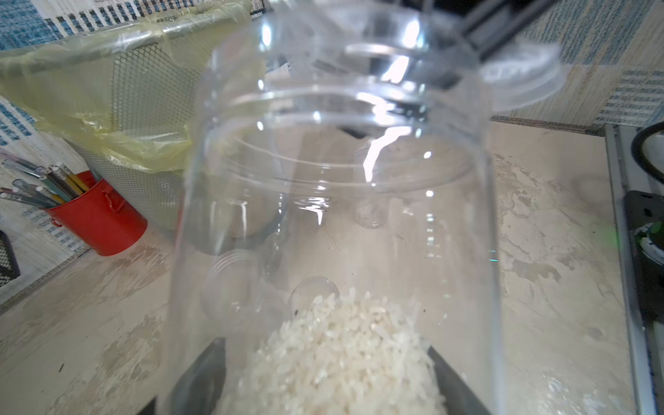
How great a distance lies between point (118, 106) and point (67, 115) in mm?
43

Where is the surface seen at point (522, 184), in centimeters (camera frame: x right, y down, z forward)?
(33.0, -2.5, 38.0)

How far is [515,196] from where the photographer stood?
1.207ft

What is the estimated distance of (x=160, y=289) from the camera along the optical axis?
1.152 feet

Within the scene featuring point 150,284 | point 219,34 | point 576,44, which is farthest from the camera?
point 576,44

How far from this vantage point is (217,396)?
8.0 cm

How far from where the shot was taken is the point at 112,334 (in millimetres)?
318

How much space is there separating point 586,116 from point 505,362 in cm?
54.7

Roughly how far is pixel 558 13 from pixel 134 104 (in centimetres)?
71.6

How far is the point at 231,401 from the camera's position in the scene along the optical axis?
0.072m

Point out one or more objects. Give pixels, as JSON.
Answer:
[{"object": "round lid", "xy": [520, 75]}, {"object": "clear jar", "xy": [338, 201]}, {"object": "moldy rice", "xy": [341, 358]}]

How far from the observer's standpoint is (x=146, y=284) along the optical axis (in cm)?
36.2

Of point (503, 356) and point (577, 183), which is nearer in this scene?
point (503, 356)

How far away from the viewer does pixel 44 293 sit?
380 millimetres

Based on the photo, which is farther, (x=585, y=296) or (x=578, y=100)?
(x=578, y=100)

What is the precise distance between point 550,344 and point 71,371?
55.9 centimetres

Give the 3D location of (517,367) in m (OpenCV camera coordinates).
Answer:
(0.196, 0.155, 0.231)

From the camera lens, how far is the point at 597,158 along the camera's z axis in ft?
1.276
